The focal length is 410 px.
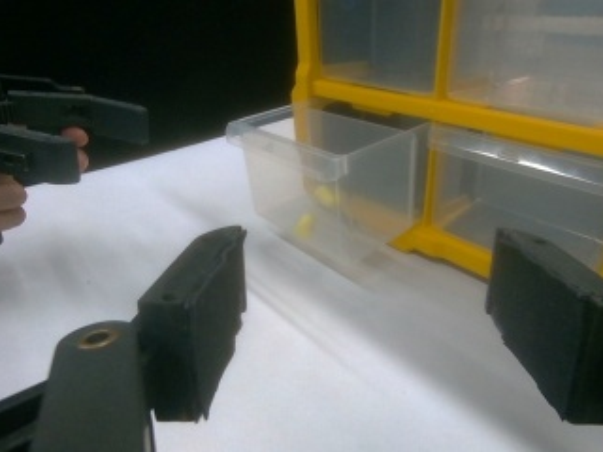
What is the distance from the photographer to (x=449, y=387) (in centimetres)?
21.7

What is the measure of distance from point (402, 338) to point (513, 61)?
17.6 cm

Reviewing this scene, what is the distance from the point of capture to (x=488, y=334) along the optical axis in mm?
246

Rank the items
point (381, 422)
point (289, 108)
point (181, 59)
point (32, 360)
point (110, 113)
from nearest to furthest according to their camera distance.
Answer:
point (381, 422) → point (32, 360) → point (110, 113) → point (289, 108) → point (181, 59)

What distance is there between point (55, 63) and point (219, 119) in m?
0.22

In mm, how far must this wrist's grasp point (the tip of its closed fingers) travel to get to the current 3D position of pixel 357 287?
189

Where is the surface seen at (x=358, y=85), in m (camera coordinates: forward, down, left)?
(0.318, -0.110, -0.045)

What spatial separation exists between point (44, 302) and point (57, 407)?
1.028 feet

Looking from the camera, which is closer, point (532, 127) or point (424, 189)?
point (532, 127)

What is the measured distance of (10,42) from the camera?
46.5cm

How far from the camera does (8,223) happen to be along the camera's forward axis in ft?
0.97

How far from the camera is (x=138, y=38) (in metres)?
0.53

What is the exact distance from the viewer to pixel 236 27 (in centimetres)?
60.0

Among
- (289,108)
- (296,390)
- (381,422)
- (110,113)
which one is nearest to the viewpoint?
(381,422)

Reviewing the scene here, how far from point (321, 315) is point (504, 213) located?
0.14m

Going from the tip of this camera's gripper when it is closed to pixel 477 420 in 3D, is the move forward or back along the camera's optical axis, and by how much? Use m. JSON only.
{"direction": "forward", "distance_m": 0.087}

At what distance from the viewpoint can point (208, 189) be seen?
46.7 cm

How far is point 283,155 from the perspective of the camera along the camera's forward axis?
0.852ft

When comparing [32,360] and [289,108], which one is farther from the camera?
[289,108]

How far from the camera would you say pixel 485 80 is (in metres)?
0.24

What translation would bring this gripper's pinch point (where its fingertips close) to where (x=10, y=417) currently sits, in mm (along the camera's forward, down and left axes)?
(-55, 19, 55)

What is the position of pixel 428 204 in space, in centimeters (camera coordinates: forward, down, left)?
(30.2, -1.6, -9.6)

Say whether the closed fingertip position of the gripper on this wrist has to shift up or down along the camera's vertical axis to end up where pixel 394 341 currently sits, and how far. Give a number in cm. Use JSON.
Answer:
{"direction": "down", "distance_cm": 6.4}

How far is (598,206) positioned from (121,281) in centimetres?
32.5

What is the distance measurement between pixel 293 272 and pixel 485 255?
0.14m

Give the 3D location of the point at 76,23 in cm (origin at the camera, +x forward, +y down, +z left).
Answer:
(49.1, -23.6, 26.0)

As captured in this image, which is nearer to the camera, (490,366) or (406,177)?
(490,366)
